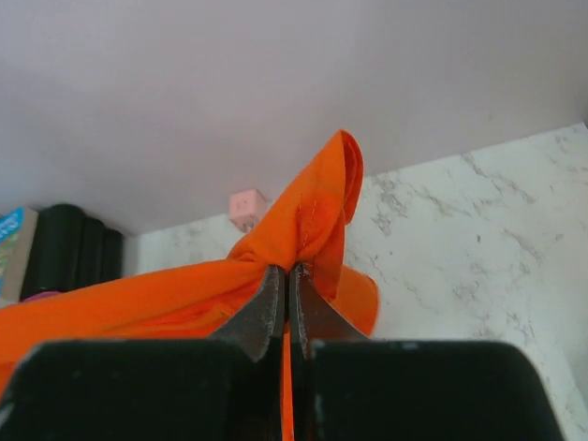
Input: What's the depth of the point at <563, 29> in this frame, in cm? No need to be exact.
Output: roughly 48cm
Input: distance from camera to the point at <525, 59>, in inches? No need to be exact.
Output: roughly 20in
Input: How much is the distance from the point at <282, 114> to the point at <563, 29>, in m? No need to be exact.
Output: roughly 0.40m
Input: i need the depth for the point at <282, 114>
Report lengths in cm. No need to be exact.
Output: roughly 58cm
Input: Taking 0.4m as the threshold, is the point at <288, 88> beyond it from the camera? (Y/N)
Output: Y
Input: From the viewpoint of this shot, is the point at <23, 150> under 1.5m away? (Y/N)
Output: Y
